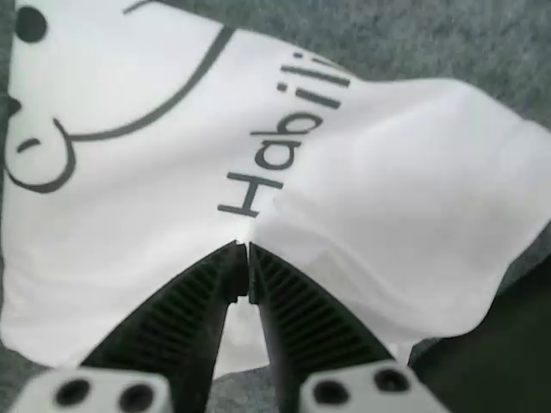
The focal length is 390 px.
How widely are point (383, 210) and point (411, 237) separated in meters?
0.016

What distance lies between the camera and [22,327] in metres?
0.158

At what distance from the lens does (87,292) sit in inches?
6.00

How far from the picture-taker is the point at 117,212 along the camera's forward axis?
0.467 ft

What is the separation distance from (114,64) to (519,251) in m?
0.158

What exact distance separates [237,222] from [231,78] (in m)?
0.051

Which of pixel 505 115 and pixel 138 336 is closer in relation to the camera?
pixel 138 336

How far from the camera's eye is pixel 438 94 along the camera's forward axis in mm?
129

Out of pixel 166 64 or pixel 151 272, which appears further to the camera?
pixel 151 272

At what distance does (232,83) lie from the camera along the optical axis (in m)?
0.125

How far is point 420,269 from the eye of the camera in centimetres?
15.2

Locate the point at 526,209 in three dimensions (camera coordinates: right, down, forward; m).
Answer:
(0.092, 0.003, 0.141)

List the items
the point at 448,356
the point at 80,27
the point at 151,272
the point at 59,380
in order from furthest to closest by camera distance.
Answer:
the point at 448,356 → the point at 151,272 → the point at 80,27 → the point at 59,380

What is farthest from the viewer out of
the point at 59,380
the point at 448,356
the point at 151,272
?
the point at 448,356

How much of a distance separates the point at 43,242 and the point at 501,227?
0.171 meters

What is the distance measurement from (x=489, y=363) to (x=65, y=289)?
0.174 meters

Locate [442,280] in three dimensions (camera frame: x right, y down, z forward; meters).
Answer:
(0.067, 0.031, 0.153)

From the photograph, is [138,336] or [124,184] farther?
[124,184]

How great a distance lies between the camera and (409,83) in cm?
12.8

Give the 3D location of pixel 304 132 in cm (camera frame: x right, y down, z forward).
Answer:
(1.1, -2.4, 13.2)

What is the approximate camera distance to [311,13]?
0.124m

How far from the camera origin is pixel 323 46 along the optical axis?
0.128 meters

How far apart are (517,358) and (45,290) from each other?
191 millimetres
